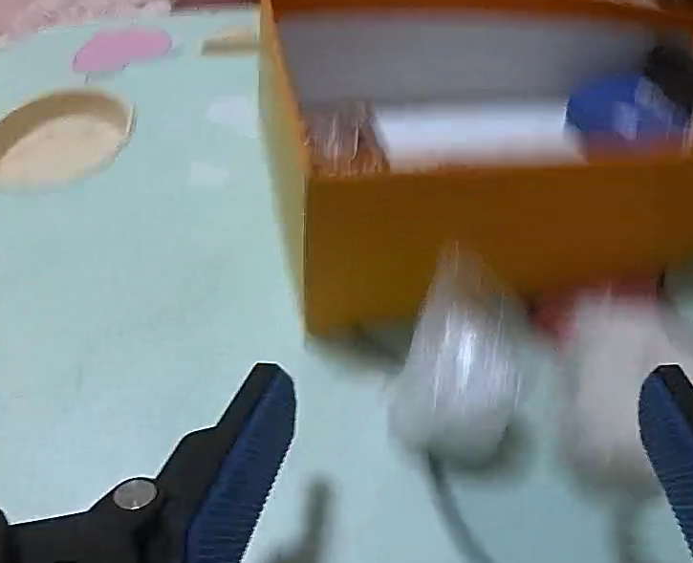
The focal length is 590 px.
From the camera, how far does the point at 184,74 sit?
0.927ft

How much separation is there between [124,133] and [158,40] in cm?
9.2

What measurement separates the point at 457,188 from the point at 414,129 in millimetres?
120

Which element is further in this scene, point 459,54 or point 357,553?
point 459,54

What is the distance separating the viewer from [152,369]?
17.5cm

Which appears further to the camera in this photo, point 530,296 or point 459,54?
point 459,54

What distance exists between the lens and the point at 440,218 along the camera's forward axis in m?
0.15

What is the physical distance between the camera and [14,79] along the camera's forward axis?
27.4 centimetres

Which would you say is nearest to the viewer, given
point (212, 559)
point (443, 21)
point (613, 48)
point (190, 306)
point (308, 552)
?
point (212, 559)

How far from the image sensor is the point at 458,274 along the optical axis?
0.502ft

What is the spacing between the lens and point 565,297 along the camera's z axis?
201 millimetres

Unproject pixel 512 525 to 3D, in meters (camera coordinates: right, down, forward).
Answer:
(0.043, 0.068, 0.148)

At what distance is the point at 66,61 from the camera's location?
0.29m

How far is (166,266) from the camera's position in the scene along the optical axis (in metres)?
0.20

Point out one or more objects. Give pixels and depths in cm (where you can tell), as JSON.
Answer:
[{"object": "fluffy ball", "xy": [607, 386], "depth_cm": 14.6}, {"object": "box", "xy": [544, 156]}]

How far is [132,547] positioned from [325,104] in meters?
0.21

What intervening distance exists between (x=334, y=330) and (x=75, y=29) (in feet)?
0.88

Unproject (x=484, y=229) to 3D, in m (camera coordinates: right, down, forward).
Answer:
(0.038, -0.014, 0.159)
